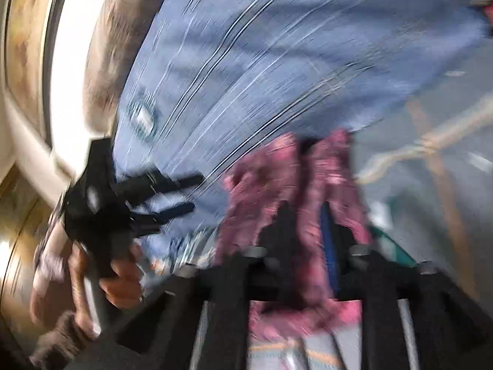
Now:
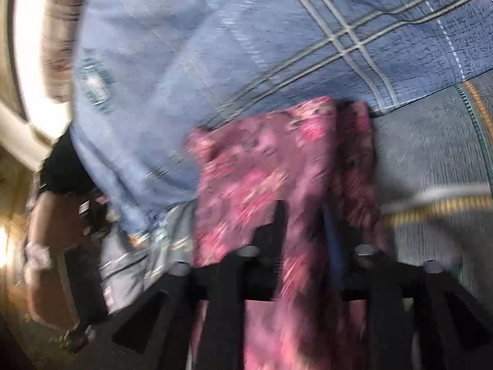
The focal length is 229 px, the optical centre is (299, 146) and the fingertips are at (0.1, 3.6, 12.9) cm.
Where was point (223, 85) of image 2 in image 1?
[252, 120]
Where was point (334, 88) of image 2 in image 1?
[327, 116]
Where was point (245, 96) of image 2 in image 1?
[267, 127]
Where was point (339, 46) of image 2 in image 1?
[329, 87]
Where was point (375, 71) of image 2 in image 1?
[352, 101]
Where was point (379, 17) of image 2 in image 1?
[351, 66]
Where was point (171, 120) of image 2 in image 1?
[209, 148]
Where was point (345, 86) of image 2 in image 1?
[334, 114]
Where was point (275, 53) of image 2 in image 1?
[288, 96]
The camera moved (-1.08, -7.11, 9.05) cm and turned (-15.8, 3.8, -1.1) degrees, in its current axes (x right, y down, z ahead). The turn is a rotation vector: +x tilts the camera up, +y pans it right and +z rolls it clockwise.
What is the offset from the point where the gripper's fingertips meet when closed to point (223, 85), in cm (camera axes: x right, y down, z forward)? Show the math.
In image 1: (252, 120)
Lens distortion: small
With the camera's turn undone = (252, 120) rotated by (15.8, -3.8, 1.1) degrees = (233, 50)
Shift in y = 50 - 85 = -35 px
Pixels from centre = 50 - 146 = -96 px
Depth = (focal length * move down - pixels from centre * move ahead) / shift = (229 * (-7.11) - (-96) * 9.05) / (-35) = (-1628.19 - (-868.8)) / (-35) = -759.39 / (-35) = 21.7 cm
Right of the camera ≈ -7.7 cm
Down from the camera ≈ -6.2 cm
Offset = (right, down, depth) - fingertips = (-7.7, -6.2, 21.7) - (0.1, 3.6, 12.9) = (-7.8, -9.8, 8.8) cm
Between the fingers? no
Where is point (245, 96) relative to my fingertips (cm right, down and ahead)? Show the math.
In image 1: (267, 127)
Lens distortion: small
With the camera's turn undone = (267, 127) rotated by (15.8, -3.8, 1.1) degrees = (250, 59)
Shift in y = 59 - 96 = -37 px
Pixels from centre = 59 - 146 = -87 px
Depth = (focal length * move down - pixels from centre * move ahead) / shift = (229 * (-7.11) - (-87) * 9.05) / (-37) = (-1628.19 - (-787.35)) / (-37) = -840.84 / (-37) = 22.7 cm
Right of the camera ≈ -5.6 cm
Down from the camera ≈ -5.2 cm
Offset = (right, down, depth) - fingertips = (-5.6, -5.2, 22.7) - (0.1, 3.6, 12.9) = (-5.7, -8.8, 9.8) cm
Between the fingers? no
